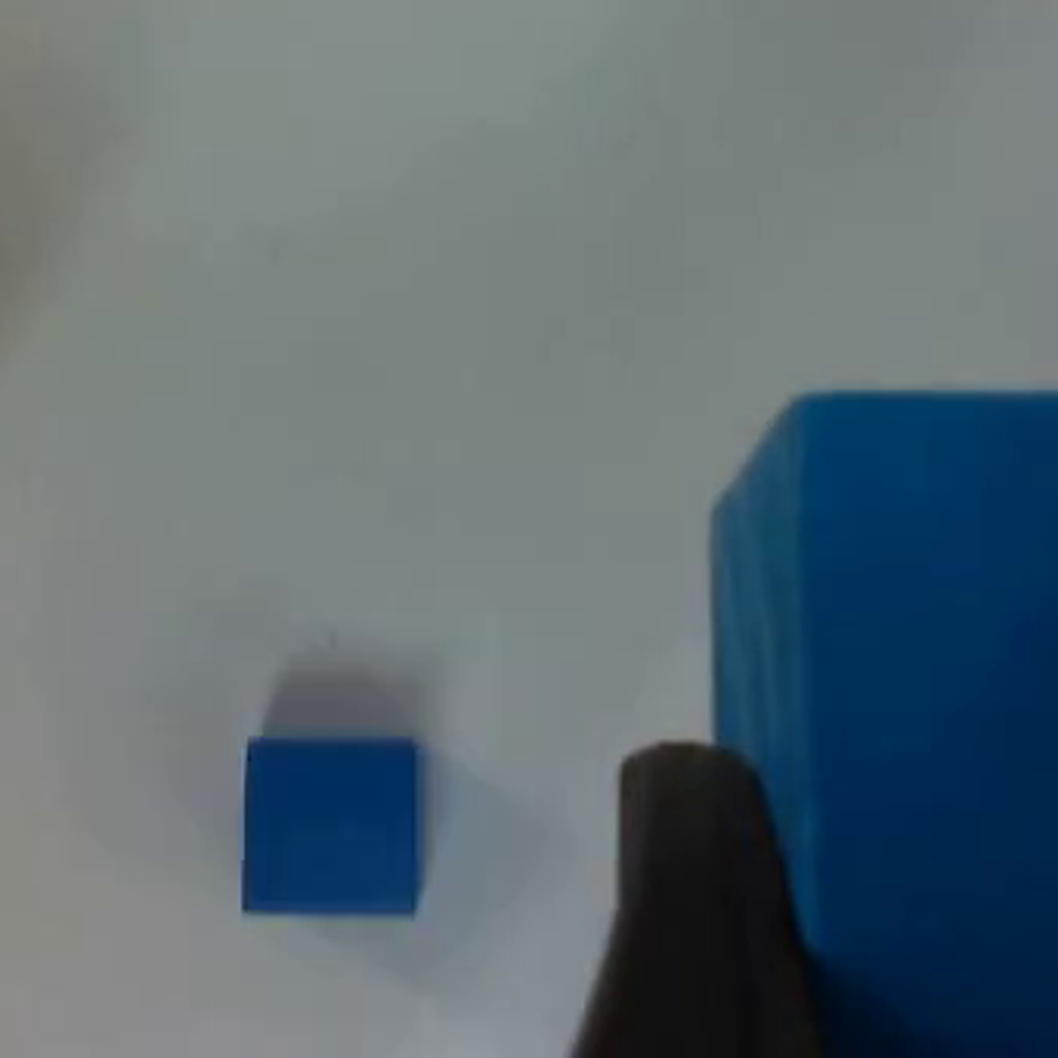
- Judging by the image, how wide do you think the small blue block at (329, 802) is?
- 2.9 centimetres.
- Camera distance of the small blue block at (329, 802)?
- 31.1 centimetres.
